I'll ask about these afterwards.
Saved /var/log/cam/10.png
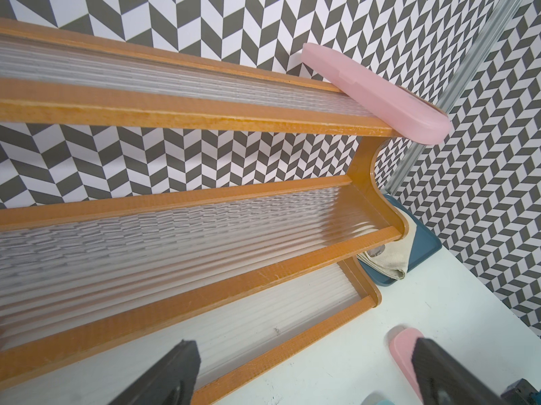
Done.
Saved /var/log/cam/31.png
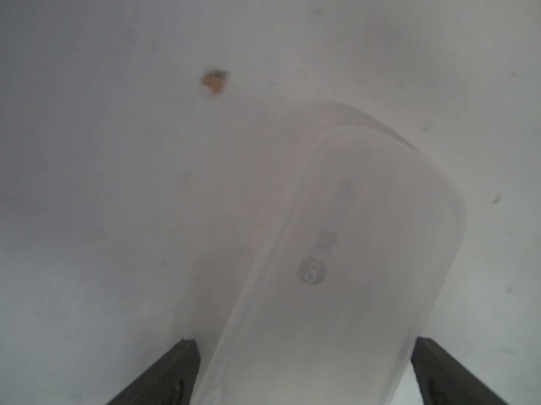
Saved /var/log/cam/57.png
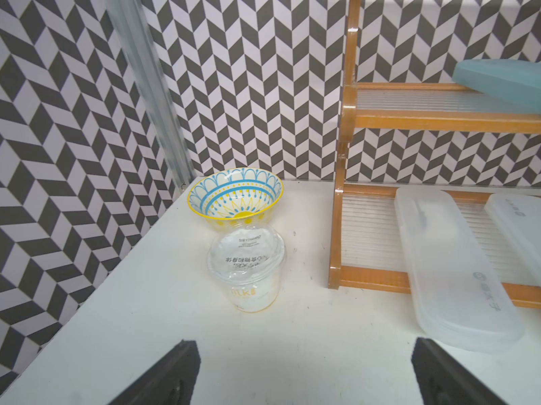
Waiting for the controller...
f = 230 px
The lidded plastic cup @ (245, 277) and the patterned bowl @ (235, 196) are 0.21 metres apart.
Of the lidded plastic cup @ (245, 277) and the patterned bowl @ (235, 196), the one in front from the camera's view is the lidded plastic cup.
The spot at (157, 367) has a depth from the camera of 0.08 metres.
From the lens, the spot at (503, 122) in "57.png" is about 0.16 metres away.
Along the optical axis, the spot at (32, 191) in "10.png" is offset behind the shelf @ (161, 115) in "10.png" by 0.18 metres.
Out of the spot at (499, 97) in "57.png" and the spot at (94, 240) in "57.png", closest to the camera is the spot at (499, 97) in "57.png".
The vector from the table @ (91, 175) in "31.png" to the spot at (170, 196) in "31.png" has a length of 0.03 metres.
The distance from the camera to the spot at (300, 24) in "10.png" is 0.31 metres.
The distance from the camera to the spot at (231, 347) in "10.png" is 0.30 metres.
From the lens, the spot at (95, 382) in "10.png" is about 0.26 metres away.
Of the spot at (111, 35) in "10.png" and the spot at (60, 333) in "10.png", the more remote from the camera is the spot at (111, 35) in "10.png".
